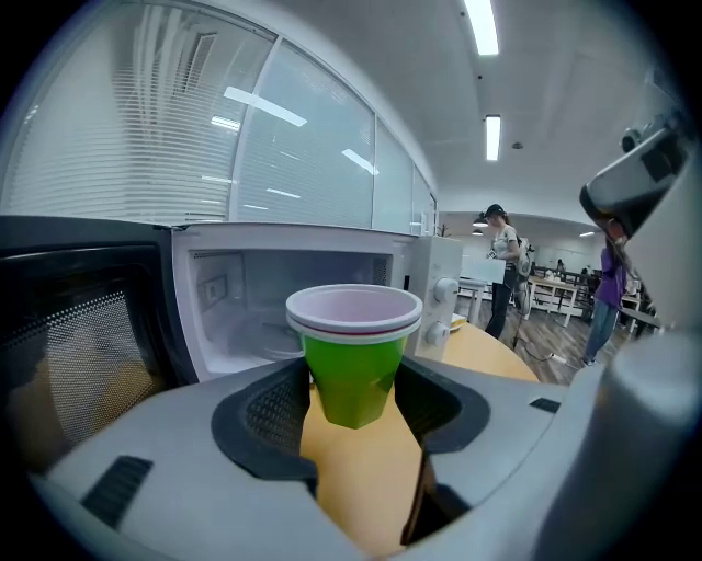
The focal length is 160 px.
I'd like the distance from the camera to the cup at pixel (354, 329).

Approximately 6.4 centimetres

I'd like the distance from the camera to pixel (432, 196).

Approximately 343.5 centimetres

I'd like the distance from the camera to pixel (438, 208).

Approximately 404.5 centimetres

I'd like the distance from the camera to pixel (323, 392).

Approximately 8.5 centimetres

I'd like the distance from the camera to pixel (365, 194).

Approximately 136.1 centimetres

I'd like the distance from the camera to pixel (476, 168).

Approximately 312.5 centimetres

